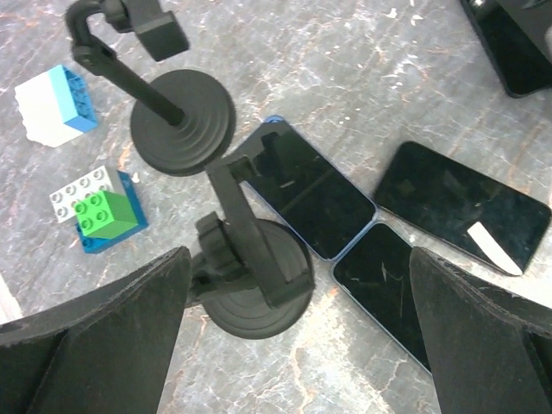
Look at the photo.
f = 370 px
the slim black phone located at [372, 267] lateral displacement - Right 6.2 centimeters
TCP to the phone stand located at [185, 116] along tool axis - 23.0 centimeters
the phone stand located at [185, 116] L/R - Left
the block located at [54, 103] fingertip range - 37.2 centimeters
